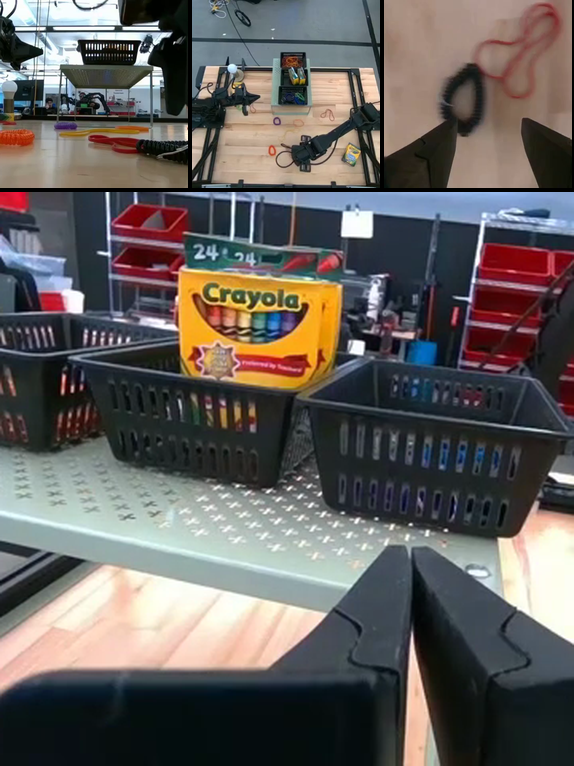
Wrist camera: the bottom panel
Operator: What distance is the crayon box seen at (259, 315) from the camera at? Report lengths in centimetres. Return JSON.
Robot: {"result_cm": 27.2}
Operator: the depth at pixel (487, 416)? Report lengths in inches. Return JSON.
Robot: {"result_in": 12.7}
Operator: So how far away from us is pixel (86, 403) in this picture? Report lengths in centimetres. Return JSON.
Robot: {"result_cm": 29.5}
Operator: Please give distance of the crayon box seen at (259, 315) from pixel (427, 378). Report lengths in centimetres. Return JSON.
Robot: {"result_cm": 12.3}
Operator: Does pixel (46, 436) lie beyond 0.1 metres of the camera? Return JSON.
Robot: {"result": true}
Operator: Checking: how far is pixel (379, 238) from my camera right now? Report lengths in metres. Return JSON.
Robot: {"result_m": 4.405}
